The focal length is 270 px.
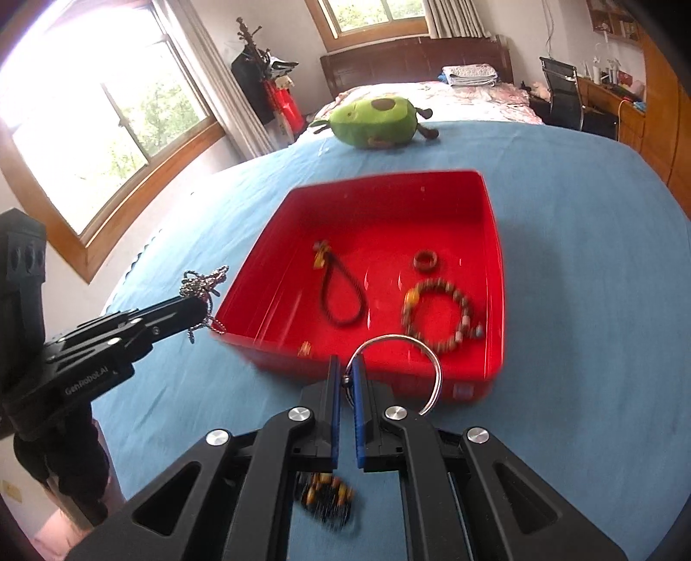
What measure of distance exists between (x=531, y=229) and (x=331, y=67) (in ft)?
8.932

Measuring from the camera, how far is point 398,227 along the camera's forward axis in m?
0.329

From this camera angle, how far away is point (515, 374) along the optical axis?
0.601 feet

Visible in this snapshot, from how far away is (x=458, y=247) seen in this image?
0.281 m

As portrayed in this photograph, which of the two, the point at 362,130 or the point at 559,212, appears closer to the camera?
the point at 559,212

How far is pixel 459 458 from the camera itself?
6.3 centimetres

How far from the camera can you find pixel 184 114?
1.371m

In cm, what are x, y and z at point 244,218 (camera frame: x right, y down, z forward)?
(-19.9, -15.0, 48.3)

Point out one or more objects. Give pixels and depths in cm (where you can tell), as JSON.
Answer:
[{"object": "bunched silver ball chain", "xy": [203, 280]}, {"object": "red tray", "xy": [496, 259], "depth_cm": 19.0}, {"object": "black cord pendant", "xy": [341, 293]}, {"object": "green avocado plush", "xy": [380, 123], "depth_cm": 43.0}, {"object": "beaded bracelet", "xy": [440, 319]}, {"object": "brown ring", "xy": [425, 261]}]

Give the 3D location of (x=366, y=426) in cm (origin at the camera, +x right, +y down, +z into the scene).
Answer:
(0.7, 4.2, 7.7)

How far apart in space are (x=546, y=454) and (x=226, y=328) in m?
0.315

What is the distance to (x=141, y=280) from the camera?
1.713 feet

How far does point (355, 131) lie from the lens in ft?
1.512

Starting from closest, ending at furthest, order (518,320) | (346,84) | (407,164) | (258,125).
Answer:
(518,320) < (407,164) < (258,125) < (346,84)

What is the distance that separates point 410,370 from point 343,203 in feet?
0.833

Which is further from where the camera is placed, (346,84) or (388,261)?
(346,84)

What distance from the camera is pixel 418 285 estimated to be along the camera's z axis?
0.257 m

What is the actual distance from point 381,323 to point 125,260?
154.4 centimetres
